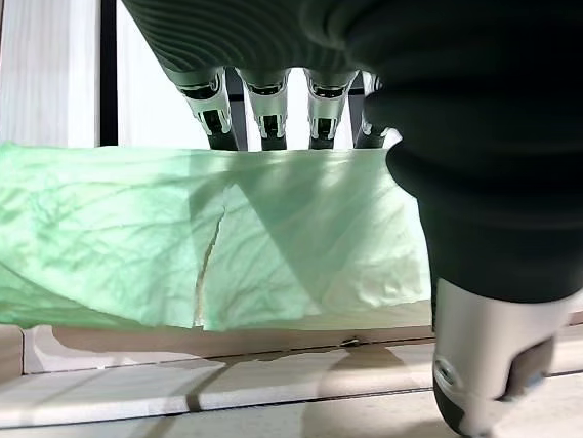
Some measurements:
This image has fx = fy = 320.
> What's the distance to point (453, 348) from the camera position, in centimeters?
6.7
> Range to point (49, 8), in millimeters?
204
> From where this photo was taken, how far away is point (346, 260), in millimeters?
113
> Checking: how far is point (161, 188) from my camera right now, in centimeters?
11.4
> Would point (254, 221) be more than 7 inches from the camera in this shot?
no
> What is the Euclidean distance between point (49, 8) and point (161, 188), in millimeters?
178
